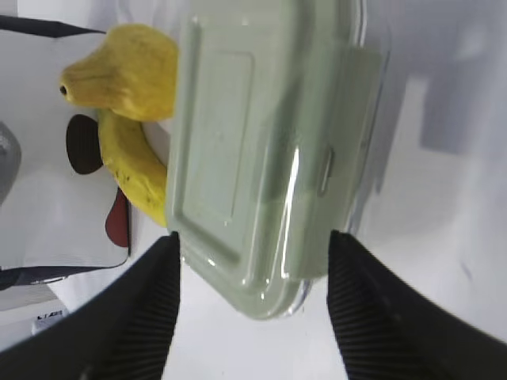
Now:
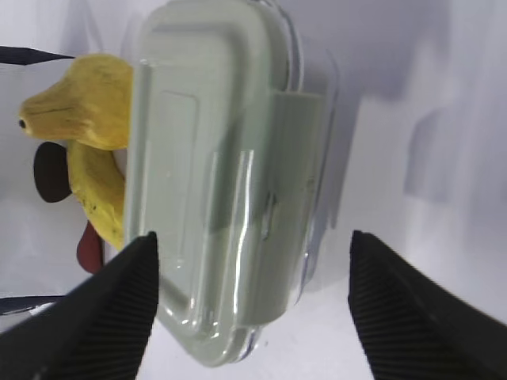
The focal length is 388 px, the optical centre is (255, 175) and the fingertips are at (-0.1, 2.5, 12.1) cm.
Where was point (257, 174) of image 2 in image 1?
[317, 132]
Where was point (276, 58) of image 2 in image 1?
[342, 10]
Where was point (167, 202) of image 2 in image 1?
[218, 164]
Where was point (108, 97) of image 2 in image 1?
[146, 66]
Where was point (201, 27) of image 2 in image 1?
out of view
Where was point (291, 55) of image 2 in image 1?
[357, 5]
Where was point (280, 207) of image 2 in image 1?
[337, 166]
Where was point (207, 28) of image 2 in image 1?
out of view
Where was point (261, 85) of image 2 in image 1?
[326, 37]
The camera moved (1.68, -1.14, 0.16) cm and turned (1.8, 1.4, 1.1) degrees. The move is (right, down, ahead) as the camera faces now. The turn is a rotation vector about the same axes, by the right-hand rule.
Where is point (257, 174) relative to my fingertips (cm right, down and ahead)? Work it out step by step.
In image 1: (317, 132)
Lens distortion: small
Corrected for the turn = (317, 132) rotated by (-1.8, -1.4, -1.1) degrees = (306, 143)
Shift in x = 306 - 257 = 49 px
Pixels from centre = 306 - 255 = 51 px
Depth = (focal length · move right - pixels from centre · move ahead) / shift = (388 · 1.68 - 51 · 0.16) / 49 = (651.84 - 8.16) / 49 = 643.68 / 49 = 13.1 cm
Right of the camera = (x - centre x) · depth / focal length = (257 - 255) · 13.1 / 388 = 0.1 cm
Down from the camera = (y - centre y) · depth / focal length = (174 - 175) · 13.1 / 388 = 0.0 cm
From the fingertips = (right, down, depth) - fingertips = (0.1, 0.0, 13.1) - (-0.1, 2.5, 12.1) = (0.2, -2.5, 1.0) cm
Between the fingers? no
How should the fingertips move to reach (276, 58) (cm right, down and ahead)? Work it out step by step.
In image 1: (342, 10)
Lens distortion: small
Corrected for the turn = (342, 10) rotated by (-1.8, -1.4, -1.1) degrees = (328, 23)
Shift in x = 328 - 276 = 52 px
Pixels from centre = 328 - 255 = 73 px
Depth = (focal length · move right - pixels from centre · move ahead) / shift = (388 · 1.68 - 73 · 0.16) / 52 = (651.84 - 11.68) / 52 = 640.16 / 52 = 12.3 cm
Right of the camera = (x - centre x) · depth / focal length = (276 - 255) · 12.3 / 388 = 0.7 cm
Down from the camera = (y - centre y) · depth / focal length = (58 - 175) · 12.3 / 388 = -3.7 cm
From the fingertips = (right, down, depth) - fingertips = (0.7, -3.7, 12.3) - (-0.1, 2.5, 12.1) = (0.8, -6.2, 0.2) cm
Between the fingers? no
